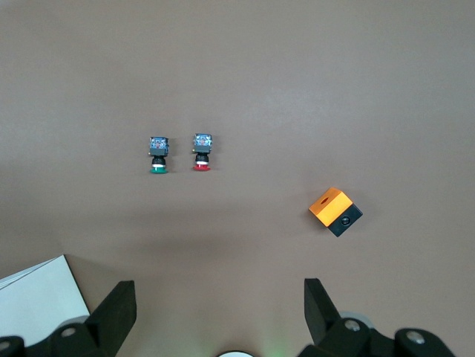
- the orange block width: 72 mm.
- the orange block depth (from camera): 582 mm.
